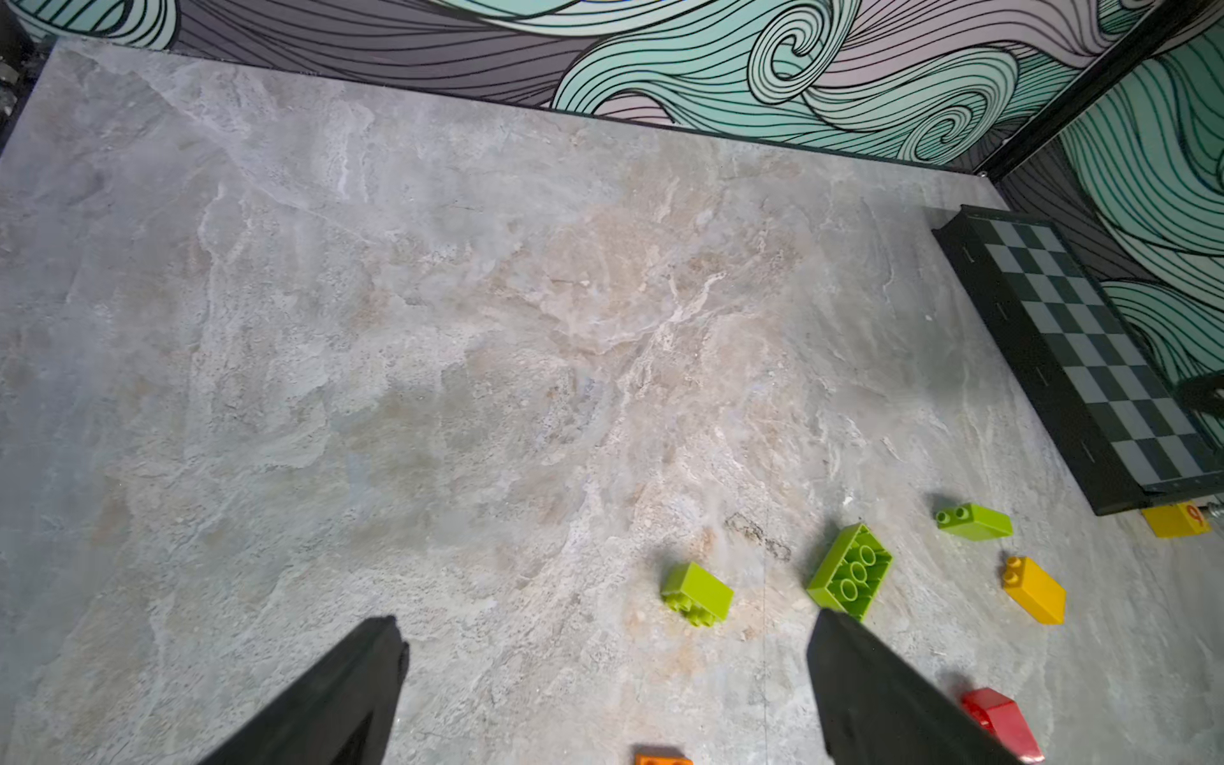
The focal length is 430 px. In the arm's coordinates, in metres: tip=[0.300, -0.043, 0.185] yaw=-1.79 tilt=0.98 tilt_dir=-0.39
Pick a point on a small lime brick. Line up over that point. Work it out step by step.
Small lime brick: at (695, 593)
Going straight down, the gripper lands at: (526, 634)
Gap right in the picture ≈ 0.097 m
Gap up in the picture ≈ 0.021 m
Picture right, in the arm's axes = (cos(yaw), sin(yaw)) = (cos(-1.79), sin(-1.79)) = (-0.217, -0.976)
Picture up, in the arm's axes = (-sin(yaw), cos(yaw)) = (0.976, -0.217)
Move = gap right * picture right + gap up * picture up = 0.097 * (-0.217, -0.976) + 0.021 * (0.976, -0.217) = (-0.001, -0.099) m
Goal = tip + move = (0.300, -0.043) + (-0.001, -0.099) = (0.299, -0.142) m
Distance to move = sqrt((-0.001)^2 + (-0.099)^2) = 0.099 m
Lined up before moving (within 0.02 m)? 0.099 >= 0.02, so no
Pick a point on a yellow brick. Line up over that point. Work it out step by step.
Yellow brick: at (1030, 585)
Going straight down, the gripper lands at: (526, 634)
Gap right in the picture ≈ 0.408 m
Gap up in the picture ≈ 0.034 m
Picture right, in the arm's axes = (cos(yaw), sin(yaw)) = (cos(-1.79), sin(-1.79)) = (-0.217, -0.976)
Picture up, in the arm's axes = (-sin(yaw), cos(yaw)) = (0.976, -0.217)
Move = gap right * picture right + gap up * picture up = 0.408 * (-0.217, -0.976) + 0.034 * (0.976, -0.217) = (-0.055, -0.406) m
Goal = tip + move = (0.300, -0.043) + (-0.055, -0.406) = (0.245, -0.449) m
Distance to move = sqrt((-0.055)^2 + (-0.406)^2) = 0.410 m
Lined up before moving (within 0.02 m)? 0.410 >= 0.02, so no
